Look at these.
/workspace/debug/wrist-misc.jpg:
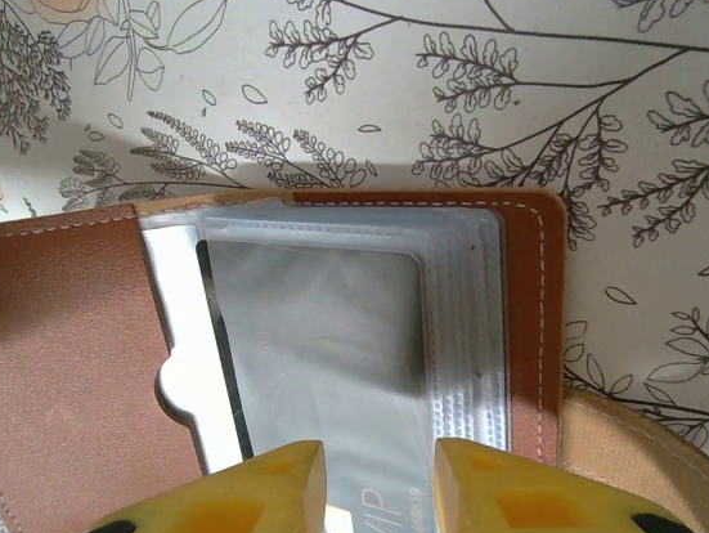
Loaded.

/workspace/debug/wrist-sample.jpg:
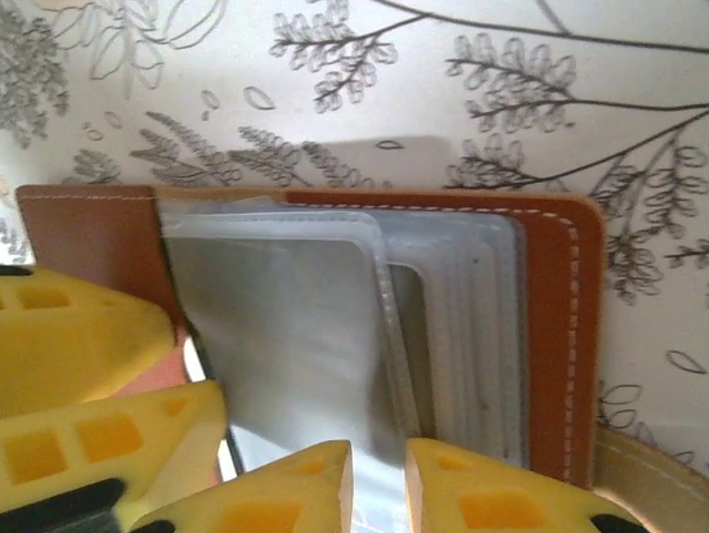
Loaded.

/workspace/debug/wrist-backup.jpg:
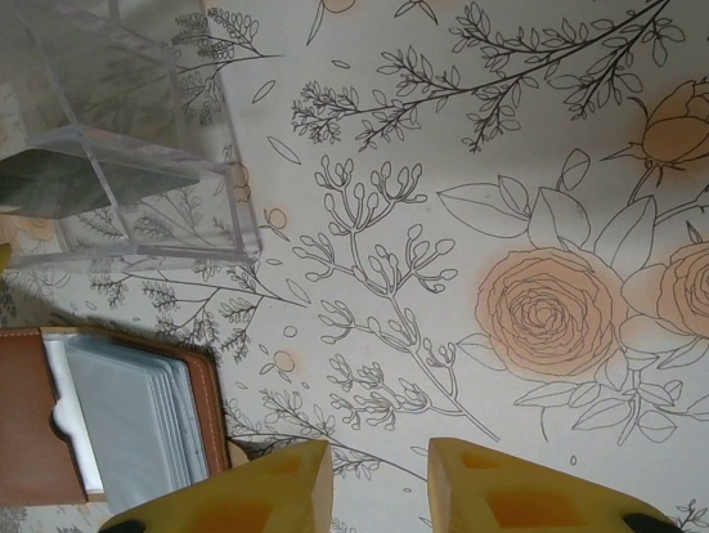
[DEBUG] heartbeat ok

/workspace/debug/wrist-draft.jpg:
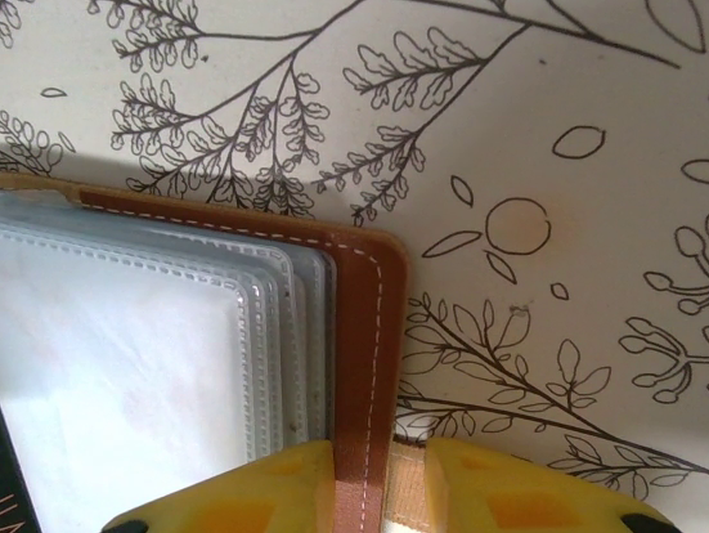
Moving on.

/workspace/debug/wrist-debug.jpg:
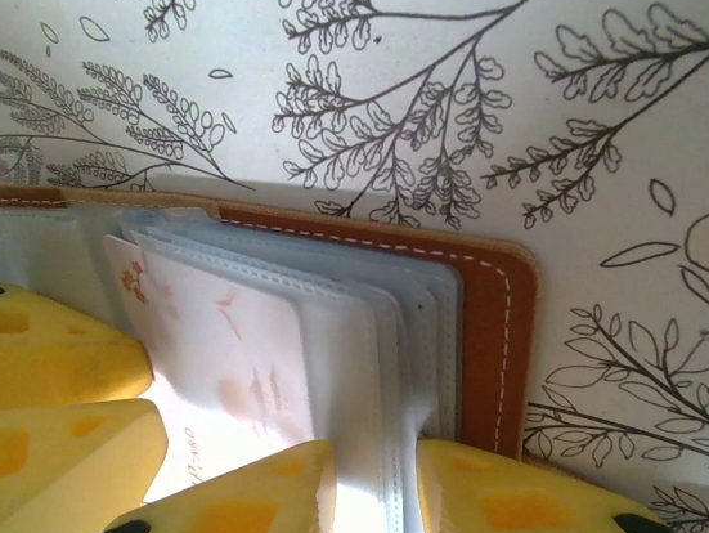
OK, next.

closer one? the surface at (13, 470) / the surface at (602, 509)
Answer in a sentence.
The surface at (13, 470) and the surface at (602, 509) differ in depth, and the closer of them is the surface at (602, 509).
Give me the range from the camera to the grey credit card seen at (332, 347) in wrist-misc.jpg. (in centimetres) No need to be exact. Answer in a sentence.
The image puts the grey credit card seen at (332, 347) in wrist-misc.jpg at a depth of 11 cm.
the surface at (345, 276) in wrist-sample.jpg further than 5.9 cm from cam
yep
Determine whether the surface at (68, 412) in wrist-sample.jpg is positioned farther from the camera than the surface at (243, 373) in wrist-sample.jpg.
nope
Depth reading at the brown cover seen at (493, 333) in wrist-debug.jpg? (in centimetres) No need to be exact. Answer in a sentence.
The estimated depth of the brown cover seen at (493, 333) in wrist-debug.jpg from the camera is 8 cm.
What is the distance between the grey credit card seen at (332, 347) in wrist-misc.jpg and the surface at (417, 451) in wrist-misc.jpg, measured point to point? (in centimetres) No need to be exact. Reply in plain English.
Straight-line distance, the grey credit card seen at (332, 347) in wrist-misc.jpg to the surface at (417, 451) in wrist-misc.jpg: 3 cm.
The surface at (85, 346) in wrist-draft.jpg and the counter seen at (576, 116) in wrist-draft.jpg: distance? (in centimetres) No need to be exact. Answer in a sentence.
Measured point to point, the surface at (85, 346) in wrist-draft.jpg and the counter seen at (576, 116) in wrist-draft.jpg are 9 cm apart.
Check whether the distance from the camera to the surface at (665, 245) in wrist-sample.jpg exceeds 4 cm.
yep
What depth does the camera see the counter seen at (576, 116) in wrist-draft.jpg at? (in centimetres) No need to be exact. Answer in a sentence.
Judging by eye, the counter seen at (576, 116) in wrist-draft.jpg is 6 cm from the camera.
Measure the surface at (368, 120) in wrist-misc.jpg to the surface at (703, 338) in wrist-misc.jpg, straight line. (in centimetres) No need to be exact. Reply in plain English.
Straight-line distance, the surface at (368, 120) in wrist-misc.jpg to the surface at (703, 338) in wrist-misc.jpg: 8 cm.
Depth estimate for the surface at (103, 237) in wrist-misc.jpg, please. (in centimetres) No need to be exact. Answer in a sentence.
Measured from the camera, the surface at (103, 237) in wrist-misc.jpg is 13 cm away.
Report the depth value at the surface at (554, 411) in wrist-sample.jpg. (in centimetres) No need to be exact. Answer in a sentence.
The surface at (554, 411) in wrist-sample.jpg is at a depth of 8 cm.
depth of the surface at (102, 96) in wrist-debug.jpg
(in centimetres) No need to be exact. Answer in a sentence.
Judging by eye, the surface at (102, 96) in wrist-debug.jpg is 10 cm from the camera.
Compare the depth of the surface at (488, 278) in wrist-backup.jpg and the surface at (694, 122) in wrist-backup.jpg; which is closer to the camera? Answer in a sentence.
When the surface at (488, 278) in wrist-backup.jpg and the surface at (694, 122) in wrist-backup.jpg are compared by distance to the camera, the closer is the surface at (694, 122) in wrist-backup.jpg.
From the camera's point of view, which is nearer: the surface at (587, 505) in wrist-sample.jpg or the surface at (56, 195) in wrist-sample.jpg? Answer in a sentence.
Checking the surface at (587, 505) in wrist-sample.jpg against the surface at (56, 195) in wrist-sample.jpg, the one with less depth is the surface at (587, 505) in wrist-sample.jpg.
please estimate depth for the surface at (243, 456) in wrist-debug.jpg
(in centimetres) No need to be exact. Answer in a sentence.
Along the camera's viewing axis, the surface at (243, 456) in wrist-debug.jpg is 12 cm out.
